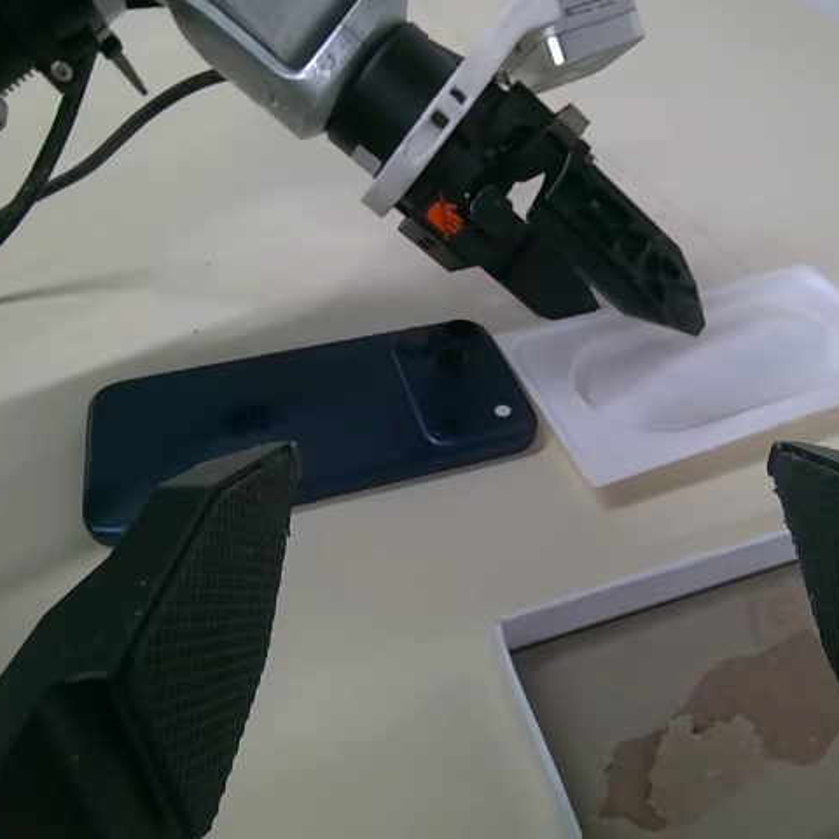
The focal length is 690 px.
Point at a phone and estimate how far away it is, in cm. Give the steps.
Pixel: (411, 402)
Edge pixels: (85, 469), (517, 381)
Size in pixels = √((517 - 85)² + (469 - 381)²) = 441 px
Physical size ≈ 15.9 cm
Distance from the camera = focal length × physical size / size in pixels = 690 × 15.9 / 441 = 24.9 cm
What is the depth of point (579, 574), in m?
0.215
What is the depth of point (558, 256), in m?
0.256
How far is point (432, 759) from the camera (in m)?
0.174
